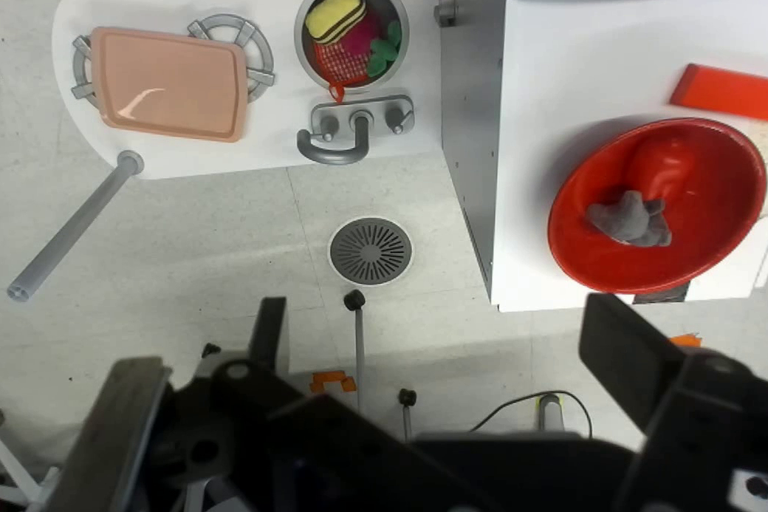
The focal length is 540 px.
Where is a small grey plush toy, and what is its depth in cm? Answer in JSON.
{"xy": [631, 220], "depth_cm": 45.4}
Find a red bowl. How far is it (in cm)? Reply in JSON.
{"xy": [712, 211], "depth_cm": 45.3}
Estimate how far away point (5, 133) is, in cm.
138.8
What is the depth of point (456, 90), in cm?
65.9
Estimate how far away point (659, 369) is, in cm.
12.6
